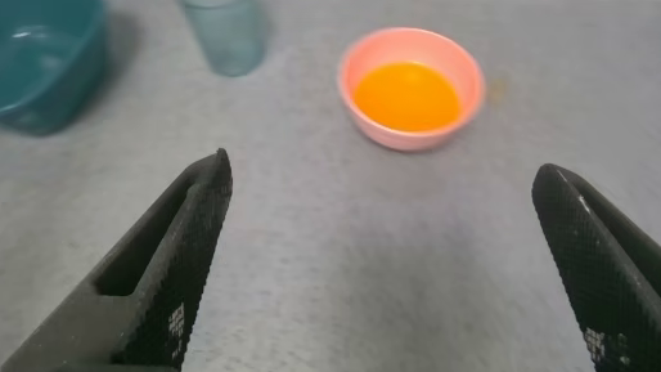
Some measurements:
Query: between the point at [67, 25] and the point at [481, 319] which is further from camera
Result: The point at [67, 25].
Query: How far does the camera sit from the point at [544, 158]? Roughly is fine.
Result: ~46 cm.
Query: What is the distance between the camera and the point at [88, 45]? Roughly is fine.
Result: ~46 cm.
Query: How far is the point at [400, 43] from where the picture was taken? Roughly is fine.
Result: ~47 cm.
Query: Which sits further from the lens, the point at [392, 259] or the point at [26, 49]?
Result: The point at [26, 49].
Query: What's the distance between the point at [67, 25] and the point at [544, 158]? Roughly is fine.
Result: ~61 cm.
